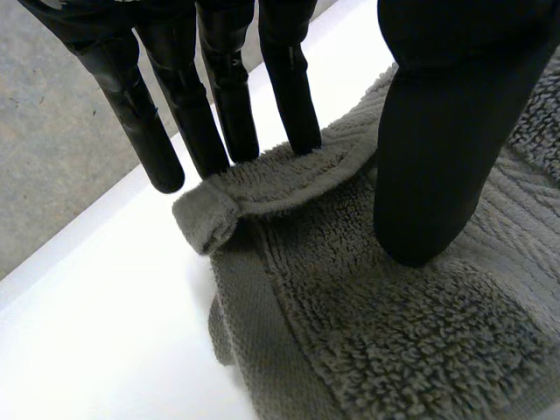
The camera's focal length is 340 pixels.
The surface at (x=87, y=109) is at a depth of 51.3 centimetres.
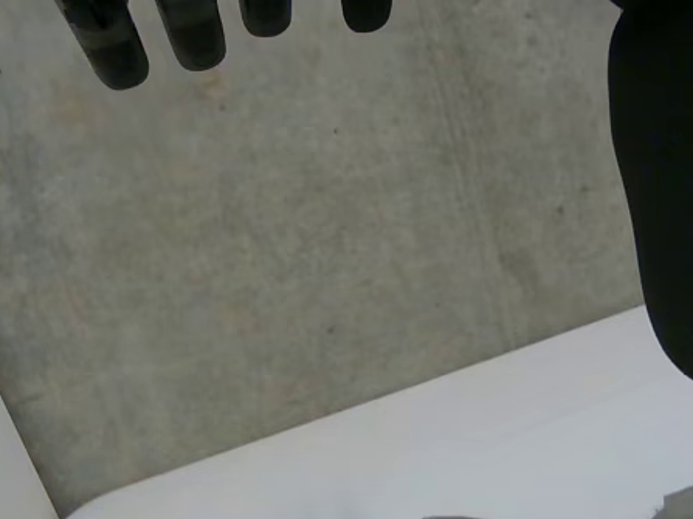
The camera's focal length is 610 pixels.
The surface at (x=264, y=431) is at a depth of 73.0 centimetres.
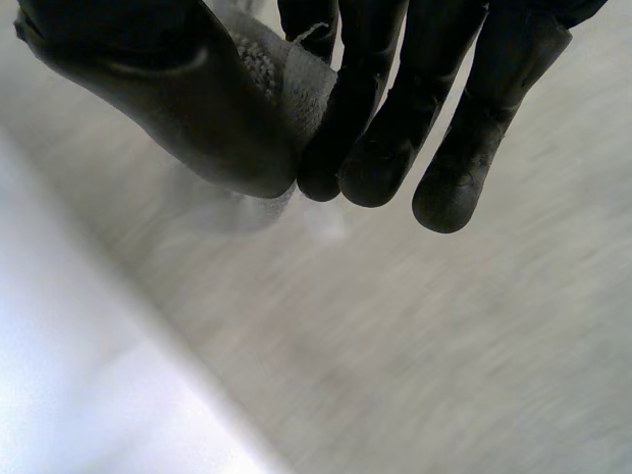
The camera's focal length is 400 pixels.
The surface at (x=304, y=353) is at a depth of 61.1 centimetres.
